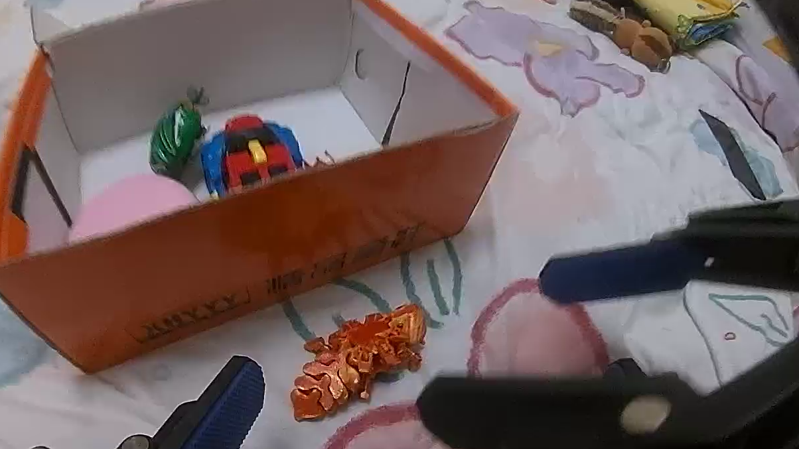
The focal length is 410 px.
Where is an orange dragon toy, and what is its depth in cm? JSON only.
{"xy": [360, 362], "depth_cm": 16.4}
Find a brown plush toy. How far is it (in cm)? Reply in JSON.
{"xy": [624, 22], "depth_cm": 53.9}
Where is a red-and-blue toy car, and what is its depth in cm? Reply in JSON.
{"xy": [251, 155], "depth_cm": 18.8}
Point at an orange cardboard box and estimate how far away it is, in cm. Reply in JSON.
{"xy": [247, 258], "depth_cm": 14.0}
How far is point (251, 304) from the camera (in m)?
0.170
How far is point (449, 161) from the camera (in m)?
0.168
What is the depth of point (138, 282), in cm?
11.3
